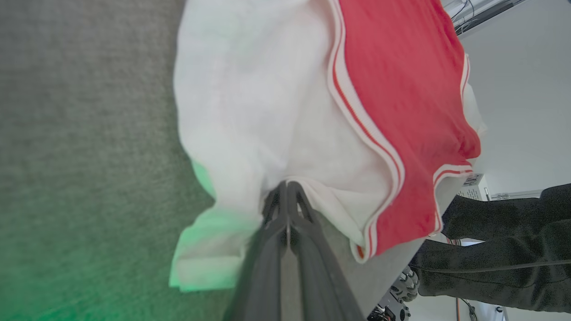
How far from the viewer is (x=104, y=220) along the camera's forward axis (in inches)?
2.39

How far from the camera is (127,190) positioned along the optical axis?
0.211 ft

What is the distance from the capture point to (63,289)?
0.179ft

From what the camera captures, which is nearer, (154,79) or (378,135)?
(154,79)

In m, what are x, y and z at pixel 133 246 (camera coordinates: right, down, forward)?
(-0.044, 0.025, 0.065)

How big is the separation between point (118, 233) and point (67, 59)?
0.05 metres

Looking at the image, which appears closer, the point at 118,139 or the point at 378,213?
the point at 118,139

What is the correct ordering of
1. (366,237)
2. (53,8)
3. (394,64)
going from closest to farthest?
(53,8), (366,237), (394,64)

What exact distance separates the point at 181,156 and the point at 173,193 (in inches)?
0.47

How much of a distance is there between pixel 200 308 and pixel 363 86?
0.461ft

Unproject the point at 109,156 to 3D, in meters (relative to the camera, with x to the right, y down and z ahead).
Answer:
(-0.049, -0.001, 0.062)

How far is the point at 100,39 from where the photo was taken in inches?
2.45

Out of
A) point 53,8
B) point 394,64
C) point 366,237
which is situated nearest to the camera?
point 53,8

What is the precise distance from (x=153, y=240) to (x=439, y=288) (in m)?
1.02

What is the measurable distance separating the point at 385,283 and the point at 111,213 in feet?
0.57

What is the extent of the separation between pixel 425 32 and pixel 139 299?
0.29m

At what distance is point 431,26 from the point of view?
0.754 ft

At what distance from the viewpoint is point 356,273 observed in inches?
5.57

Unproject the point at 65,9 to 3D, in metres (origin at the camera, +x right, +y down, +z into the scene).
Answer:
(-0.061, -0.042, 0.058)

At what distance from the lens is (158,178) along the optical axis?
0.227 feet

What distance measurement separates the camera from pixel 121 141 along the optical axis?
0.06 m

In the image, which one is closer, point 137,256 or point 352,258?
point 137,256

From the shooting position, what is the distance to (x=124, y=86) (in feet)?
0.21
